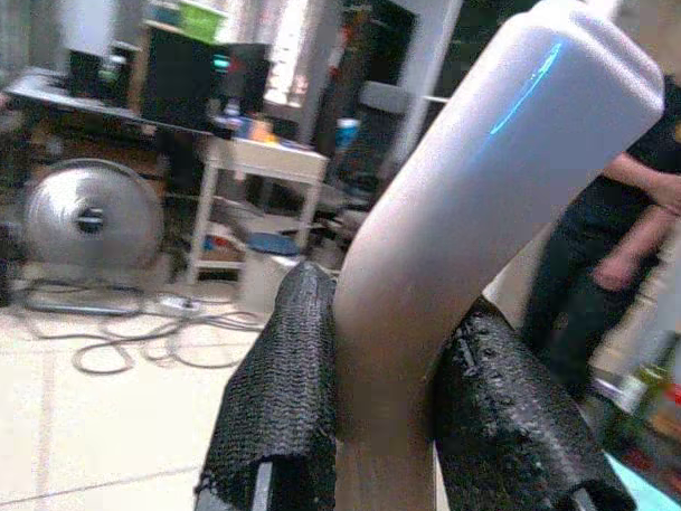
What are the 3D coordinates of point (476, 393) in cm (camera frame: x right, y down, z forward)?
(1.9, 2.0, 6.5)

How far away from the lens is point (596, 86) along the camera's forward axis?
0.06 m

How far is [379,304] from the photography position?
0.07 m

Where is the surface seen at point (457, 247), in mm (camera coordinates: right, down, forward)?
(17, -1, 66)

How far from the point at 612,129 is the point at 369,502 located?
0.07 m

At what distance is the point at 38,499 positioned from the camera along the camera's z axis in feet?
2.94

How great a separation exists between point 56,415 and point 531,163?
1.29m

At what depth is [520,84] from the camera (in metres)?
0.06

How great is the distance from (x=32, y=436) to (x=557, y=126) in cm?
125.7

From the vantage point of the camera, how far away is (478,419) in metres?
0.06

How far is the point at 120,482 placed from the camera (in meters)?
0.96

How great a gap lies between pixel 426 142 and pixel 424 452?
0.05m

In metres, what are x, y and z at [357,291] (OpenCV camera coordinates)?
(0.003, 0.006, 0.071)

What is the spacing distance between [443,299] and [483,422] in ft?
0.06

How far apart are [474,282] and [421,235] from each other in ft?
0.04

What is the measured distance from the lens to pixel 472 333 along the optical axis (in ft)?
0.23

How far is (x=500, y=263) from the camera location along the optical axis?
6.9cm

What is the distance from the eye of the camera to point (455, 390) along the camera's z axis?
0.07 m
